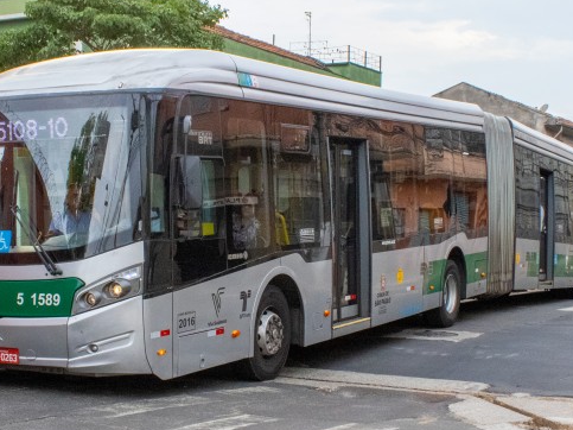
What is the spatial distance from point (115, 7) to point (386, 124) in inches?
435

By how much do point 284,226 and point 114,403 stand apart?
9.05 ft

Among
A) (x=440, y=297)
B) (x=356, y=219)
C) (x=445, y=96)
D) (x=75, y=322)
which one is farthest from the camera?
(x=445, y=96)

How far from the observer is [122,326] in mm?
8262

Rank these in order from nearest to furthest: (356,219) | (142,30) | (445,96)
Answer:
(356,219)
(142,30)
(445,96)

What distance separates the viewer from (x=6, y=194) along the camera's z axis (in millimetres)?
8731

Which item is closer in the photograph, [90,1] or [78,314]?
[78,314]

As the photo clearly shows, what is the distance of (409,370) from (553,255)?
1032 cm

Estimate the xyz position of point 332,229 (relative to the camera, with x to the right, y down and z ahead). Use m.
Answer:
(0.53, 0.17, 11.26)

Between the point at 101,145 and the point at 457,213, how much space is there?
7992mm

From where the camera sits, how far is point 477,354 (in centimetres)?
1213

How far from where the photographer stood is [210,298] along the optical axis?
904cm

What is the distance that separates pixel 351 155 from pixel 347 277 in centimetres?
151

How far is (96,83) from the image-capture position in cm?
865

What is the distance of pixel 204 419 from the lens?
7.80 m

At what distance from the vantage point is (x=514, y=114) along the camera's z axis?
1937 inches

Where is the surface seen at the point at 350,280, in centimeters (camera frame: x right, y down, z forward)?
(78, 80, 1184)

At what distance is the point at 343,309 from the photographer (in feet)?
38.1

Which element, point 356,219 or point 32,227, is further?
point 356,219

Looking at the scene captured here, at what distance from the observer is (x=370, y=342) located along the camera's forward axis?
43.3 feet

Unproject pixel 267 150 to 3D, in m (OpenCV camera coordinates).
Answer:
(-0.20, -0.67, 10.03)

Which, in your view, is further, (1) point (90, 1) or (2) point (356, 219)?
(1) point (90, 1)

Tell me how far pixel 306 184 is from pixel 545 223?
35.4ft
